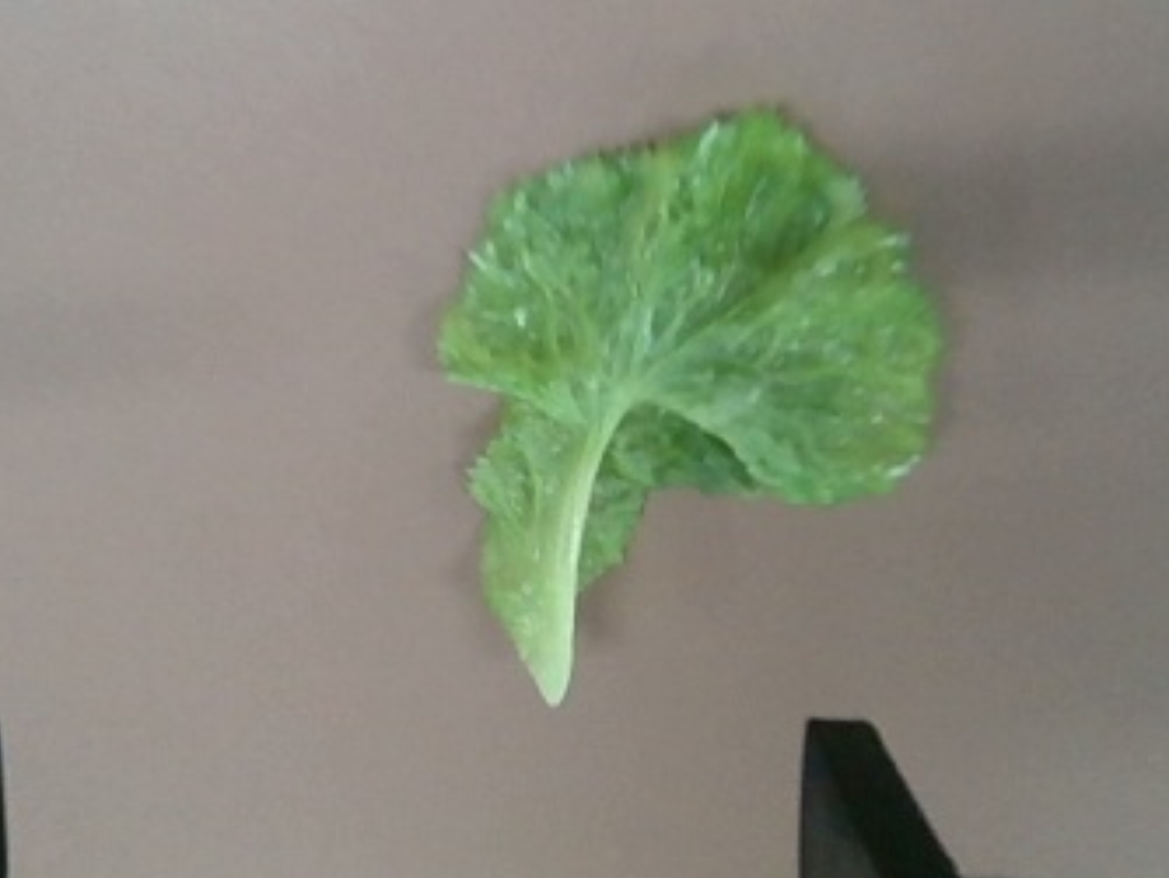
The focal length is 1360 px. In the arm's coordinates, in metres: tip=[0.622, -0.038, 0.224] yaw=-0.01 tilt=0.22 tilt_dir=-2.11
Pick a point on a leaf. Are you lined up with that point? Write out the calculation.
Leaf: pixel (691, 348)
Going straight down, the gripper lands at: (539, 287)
Error right in the picture ≈ 0.041 m
Error up in the picture ≈ -0.014 m
Picture right, in the arm's axes = (cos(yaw), sin(yaw)) = (cos(-0.01), sin(-0.01)) = (1.000, -0.010)
Picture up, in the arm's axes = (-sin(yaw), cos(yaw)) = (0.010, 1.000)
Move = error right × picture right + error up × picture up = 0.041 × (1.000, -0.010) + (-0.014) × (0.010, 1.000) = (0.041, -0.014) m
Goal = tip + move = (0.622, -0.038) + (0.041, -0.014) = (0.663, -0.052) m
Length of the move = √(0.041² + (-0.014)²) = 0.043 m
Lined up (within 0.02 m)? 0.043 ≥ 0.02, so no
